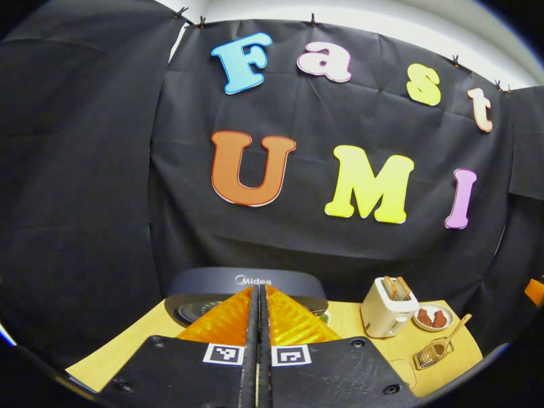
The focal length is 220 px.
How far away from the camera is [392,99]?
638 millimetres

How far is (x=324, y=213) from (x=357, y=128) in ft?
1.233

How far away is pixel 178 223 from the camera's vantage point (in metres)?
0.796

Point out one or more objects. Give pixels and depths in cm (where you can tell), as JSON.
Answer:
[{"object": "desk", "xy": [121, 359]}, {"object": "rice cooker", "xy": [215, 284]}, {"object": "small plate", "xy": [433, 317]}, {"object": "wooden spoon", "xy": [454, 334]}, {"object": "white toaster", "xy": [388, 307], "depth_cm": 42.7}, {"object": "chopstick holder", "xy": [432, 352]}]

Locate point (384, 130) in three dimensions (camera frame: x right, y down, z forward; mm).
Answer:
(415, -303, 672)

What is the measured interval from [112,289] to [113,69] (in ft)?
3.105

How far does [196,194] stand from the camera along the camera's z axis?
2.485ft

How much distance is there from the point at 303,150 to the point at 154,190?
0.602m

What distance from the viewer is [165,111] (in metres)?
0.700

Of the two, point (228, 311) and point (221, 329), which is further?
point (228, 311)

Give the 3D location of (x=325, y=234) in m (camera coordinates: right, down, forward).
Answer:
(0.194, 0.125, 0.760)

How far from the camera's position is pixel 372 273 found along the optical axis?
29.63 inches

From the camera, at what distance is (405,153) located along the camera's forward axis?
679 millimetres

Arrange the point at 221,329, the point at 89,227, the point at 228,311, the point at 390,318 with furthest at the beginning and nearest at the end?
1. the point at 89,227
2. the point at 390,318
3. the point at 228,311
4. the point at 221,329

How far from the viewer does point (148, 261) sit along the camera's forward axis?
0.793 m

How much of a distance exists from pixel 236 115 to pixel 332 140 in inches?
14.25

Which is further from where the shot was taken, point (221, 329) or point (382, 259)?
point (382, 259)

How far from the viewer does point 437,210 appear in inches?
26.01
